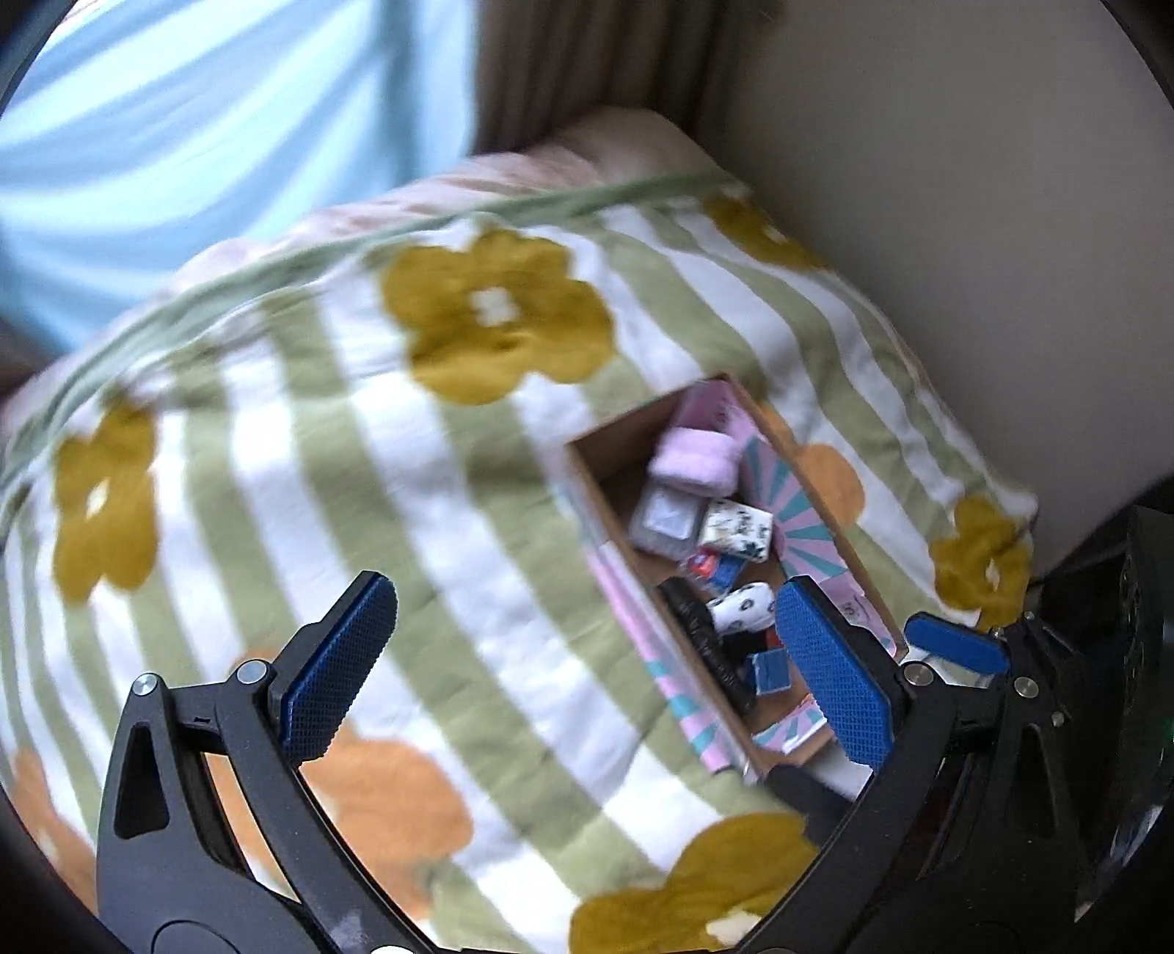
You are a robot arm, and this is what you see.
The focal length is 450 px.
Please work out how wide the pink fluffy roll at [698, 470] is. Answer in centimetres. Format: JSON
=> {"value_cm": 7.7}
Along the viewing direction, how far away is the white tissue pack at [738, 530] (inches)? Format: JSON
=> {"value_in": 15.3}
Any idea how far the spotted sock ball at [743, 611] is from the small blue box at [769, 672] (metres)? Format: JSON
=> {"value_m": 0.062}
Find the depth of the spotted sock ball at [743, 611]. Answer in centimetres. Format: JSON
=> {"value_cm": 36.8}
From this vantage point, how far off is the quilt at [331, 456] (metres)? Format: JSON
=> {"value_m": 0.371}
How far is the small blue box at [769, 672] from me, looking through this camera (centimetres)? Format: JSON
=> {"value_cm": 34.0}
